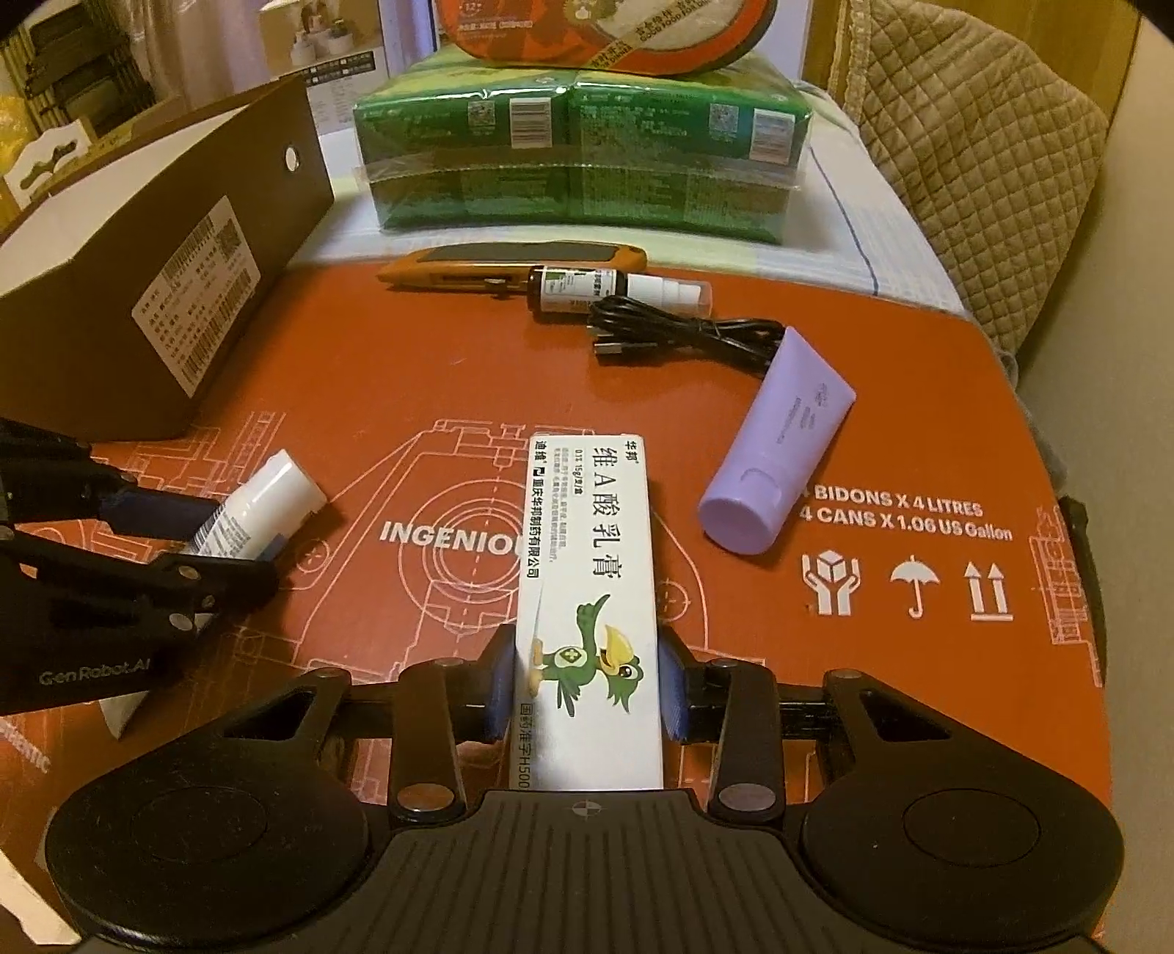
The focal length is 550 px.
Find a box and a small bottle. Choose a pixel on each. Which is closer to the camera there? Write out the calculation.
Box: at (585, 730), depth ≈ 11.9 cm
Small bottle: at (556, 289), depth ≈ 24.5 cm
Depths: 11.9 < 24.5
Answer: box
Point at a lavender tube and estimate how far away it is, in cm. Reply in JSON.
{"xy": [800, 405], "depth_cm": 19.8}
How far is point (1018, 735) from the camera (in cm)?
14.3
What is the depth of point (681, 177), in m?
0.27
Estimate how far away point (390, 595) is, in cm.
18.3
